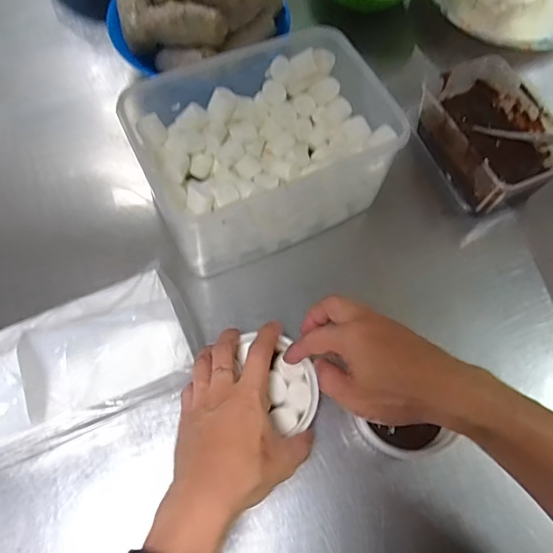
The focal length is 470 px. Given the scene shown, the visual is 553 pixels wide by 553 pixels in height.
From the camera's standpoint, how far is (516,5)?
680mm

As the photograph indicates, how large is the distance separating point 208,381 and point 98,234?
0.811ft

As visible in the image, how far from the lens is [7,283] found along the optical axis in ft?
1.56

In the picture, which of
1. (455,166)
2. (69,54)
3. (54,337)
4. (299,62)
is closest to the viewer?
(54,337)

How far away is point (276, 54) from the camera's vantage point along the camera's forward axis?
1.649 ft

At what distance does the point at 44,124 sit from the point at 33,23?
0.18m

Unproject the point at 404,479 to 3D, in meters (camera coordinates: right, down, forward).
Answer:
(0.118, 0.188, 0.438)

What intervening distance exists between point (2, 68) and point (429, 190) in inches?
22.90

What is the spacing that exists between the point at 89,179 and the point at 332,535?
1.536 feet

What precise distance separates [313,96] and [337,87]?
2.9 centimetres

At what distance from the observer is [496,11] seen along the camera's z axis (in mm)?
678

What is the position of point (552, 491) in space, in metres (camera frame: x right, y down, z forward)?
(0.180, 0.140, 0.309)

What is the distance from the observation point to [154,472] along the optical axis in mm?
429

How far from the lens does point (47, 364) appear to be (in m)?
0.38

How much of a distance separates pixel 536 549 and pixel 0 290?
0.56 m

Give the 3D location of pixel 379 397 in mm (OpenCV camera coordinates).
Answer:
(71, 84, 328)

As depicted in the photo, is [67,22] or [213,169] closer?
[213,169]

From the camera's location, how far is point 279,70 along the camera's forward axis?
507mm

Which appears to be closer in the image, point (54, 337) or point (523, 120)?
point (54, 337)

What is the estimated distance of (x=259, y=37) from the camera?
0.59 metres

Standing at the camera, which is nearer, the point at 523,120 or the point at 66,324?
the point at 66,324

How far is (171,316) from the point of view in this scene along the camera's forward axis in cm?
42.6

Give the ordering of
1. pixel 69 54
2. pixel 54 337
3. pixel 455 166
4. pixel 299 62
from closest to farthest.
pixel 54 337
pixel 299 62
pixel 455 166
pixel 69 54
